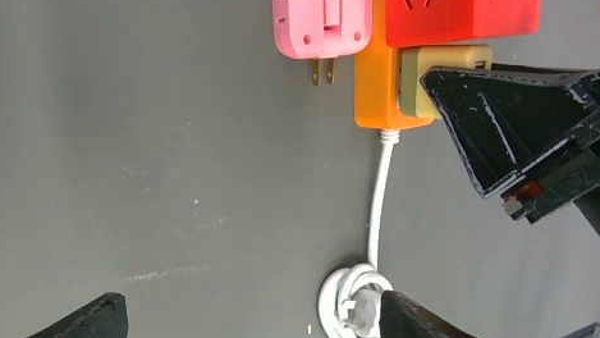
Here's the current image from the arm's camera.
The camera is staying still. Which way should the plug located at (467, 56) move so it's centred from side to side in the photo?
A) right
B) left
Answer: B
Given the fingertips' 10 cm straight-line range, does the orange power strip lie in range?
A) No
B) Yes
Answer: A
Would the fingertips overshoot the level of the plug were the gripper moved 28 cm forward along its axis?
A) No
B) Yes
Answer: B
